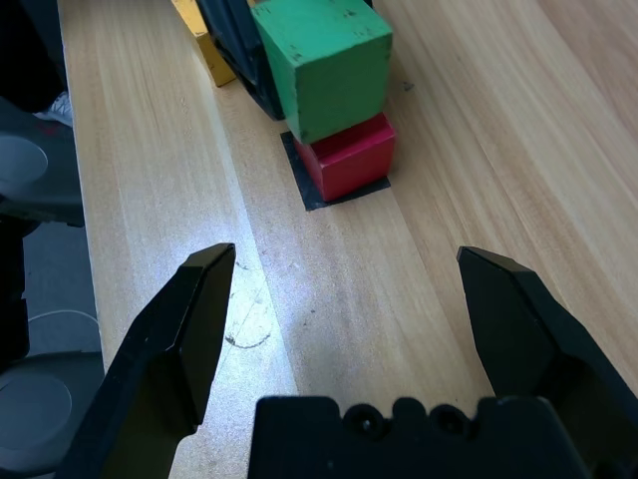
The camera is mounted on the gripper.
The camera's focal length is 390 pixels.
real distance the red block at x=348, y=155 to the spot at x=64, y=434: 30.6 cm.
the spot at x=148, y=405 to the spot at x=232, y=212 dist: 15.5 cm.
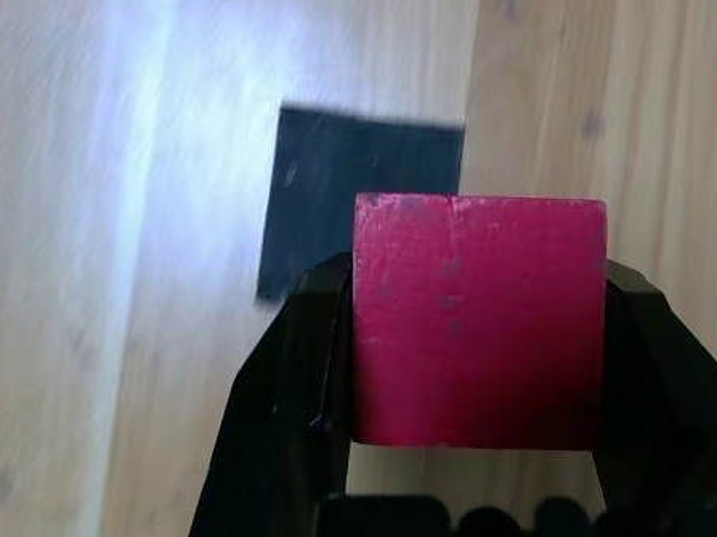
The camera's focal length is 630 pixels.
real distance the spot at x=698, y=149 to the red block at x=480, y=316: 11.1 cm.
the spot at x=164, y=488 to the spot at x=695, y=66 dist: 18.1 cm.
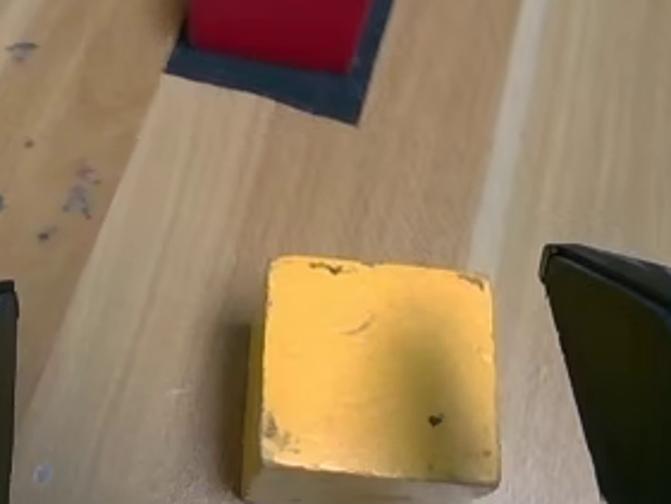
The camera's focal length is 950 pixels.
real distance the spot at x=619, y=82 to the yellow block at x=371, y=380: 12.4 cm.
the spot at x=536, y=416 to the spot at x=208, y=192 dist: 8.5 cm.
